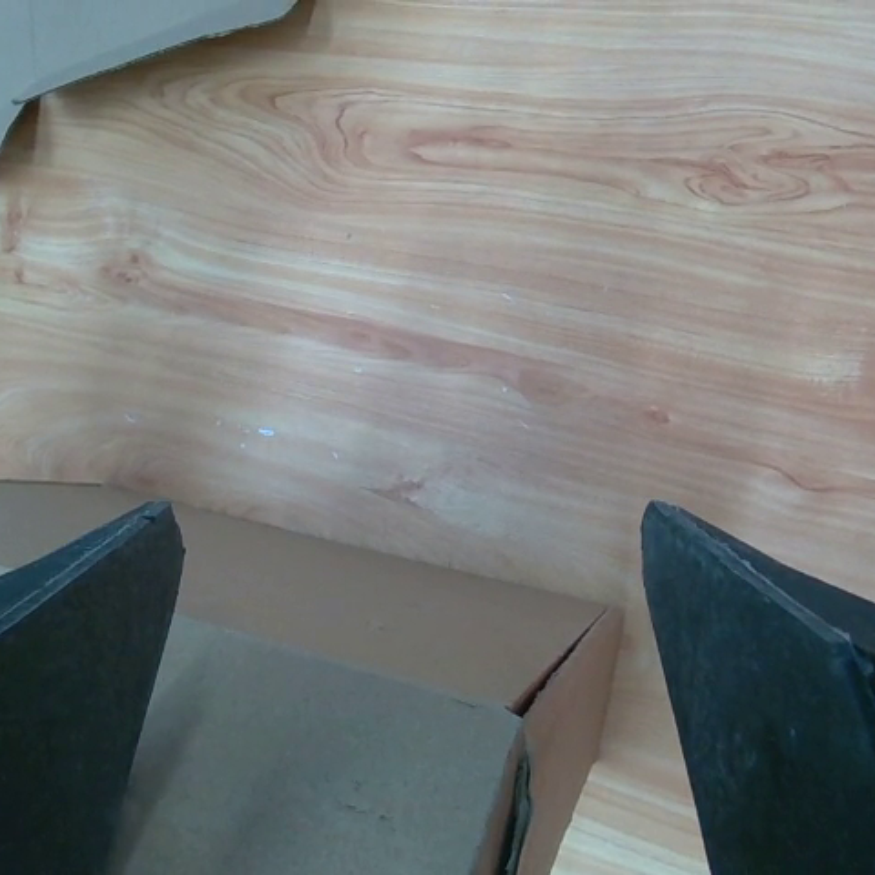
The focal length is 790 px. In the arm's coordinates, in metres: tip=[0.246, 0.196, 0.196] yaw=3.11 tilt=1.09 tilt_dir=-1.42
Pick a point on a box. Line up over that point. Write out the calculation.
Box: pixel (338, 730)
Going straight down, the gripper lands at: (546, 552)
Error right in the picture ≈ -0.003 m
Error up in the picture ≈ -0.035 m
Picture right, in the arm's axes = (cos(yaw), sin(yaw)) = (cos(3.11), sin(3.11)) = (-1.000, 0.032)
Picture up, in the arm's axes = (-sin(yaw), cos(yaw)) = (-0.032, -1.000)
Move = error right × picture right + error up × picture up = -0.003 × (-1.000, 0.032) + (-0.035) × (-0.032, -1.000) = (0.004, 0.035) m
Goal = tip + move = (0.246, 0.196) + (0.004, 0.035) = (0.250, 0.231) m
Distance to move = √(0.004² + 0.035²) = 0.035 m
Lined up to begin with (within 0.02 m)? 0.035 ≥ 0.02, so no
